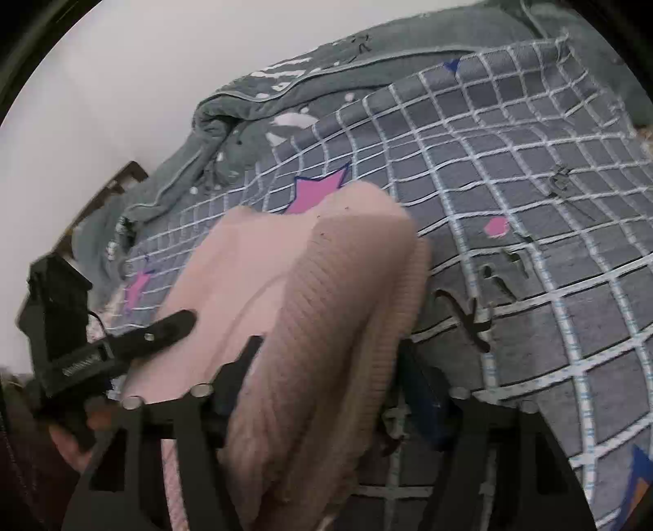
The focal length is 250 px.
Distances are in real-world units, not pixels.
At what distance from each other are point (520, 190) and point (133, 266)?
75.1cm

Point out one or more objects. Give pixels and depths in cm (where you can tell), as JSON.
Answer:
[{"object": "blanket", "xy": [531, 163], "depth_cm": 15.0}, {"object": "wooden headboard", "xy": [123, 180]}, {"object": "garment", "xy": [253, 253]}]

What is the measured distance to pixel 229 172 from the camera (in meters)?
0.420

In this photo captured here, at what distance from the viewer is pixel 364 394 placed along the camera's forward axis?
88mm

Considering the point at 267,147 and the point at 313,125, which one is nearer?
the point at 313,125

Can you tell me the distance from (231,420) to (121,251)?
799 mm

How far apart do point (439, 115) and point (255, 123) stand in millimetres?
307

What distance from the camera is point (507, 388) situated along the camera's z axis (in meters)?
0.077

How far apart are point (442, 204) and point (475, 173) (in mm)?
51

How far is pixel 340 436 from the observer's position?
0.081 m

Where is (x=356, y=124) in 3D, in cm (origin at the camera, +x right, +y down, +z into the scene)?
(3.4, -20.6, 29.1)

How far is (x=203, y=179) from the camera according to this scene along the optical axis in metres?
0.453

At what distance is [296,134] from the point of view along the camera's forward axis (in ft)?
1.114

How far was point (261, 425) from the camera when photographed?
0.214ft

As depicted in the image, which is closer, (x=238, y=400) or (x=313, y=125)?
(x=238, y=400)

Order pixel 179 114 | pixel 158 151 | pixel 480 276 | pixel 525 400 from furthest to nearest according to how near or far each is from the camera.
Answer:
pixel 158 151, pixel 179 114, pixel 480 276, pixel 525 400

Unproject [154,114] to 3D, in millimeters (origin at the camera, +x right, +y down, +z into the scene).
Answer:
(-745, -690, 689)

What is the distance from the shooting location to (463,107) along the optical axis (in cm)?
22.5
